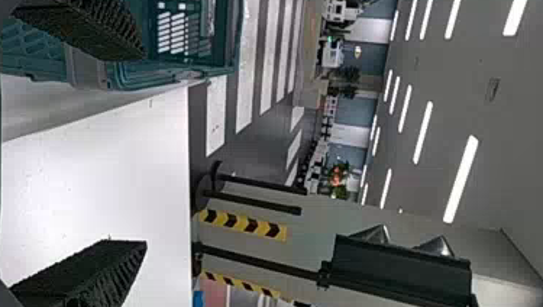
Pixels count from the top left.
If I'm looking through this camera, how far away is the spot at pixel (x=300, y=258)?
2.67 meters
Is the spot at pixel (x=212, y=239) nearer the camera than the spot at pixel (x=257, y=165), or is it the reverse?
The spot at pixel (x=212, y=239)
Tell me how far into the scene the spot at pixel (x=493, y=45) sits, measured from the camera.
3.78 meters
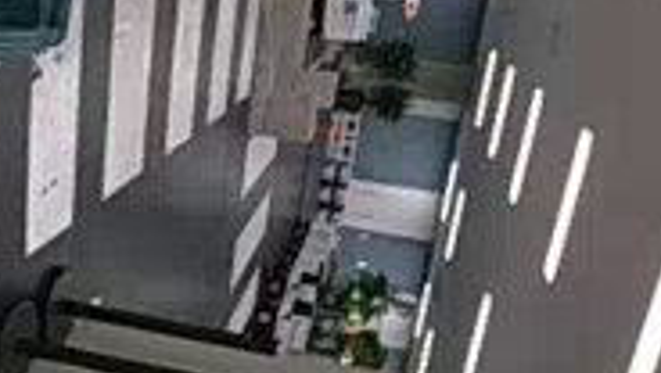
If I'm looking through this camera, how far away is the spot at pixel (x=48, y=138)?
2.64 meters
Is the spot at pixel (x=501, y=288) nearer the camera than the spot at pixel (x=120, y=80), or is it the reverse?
The spot at pixel (x=120, y=80)
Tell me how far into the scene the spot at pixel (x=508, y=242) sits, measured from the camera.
8.84 meters
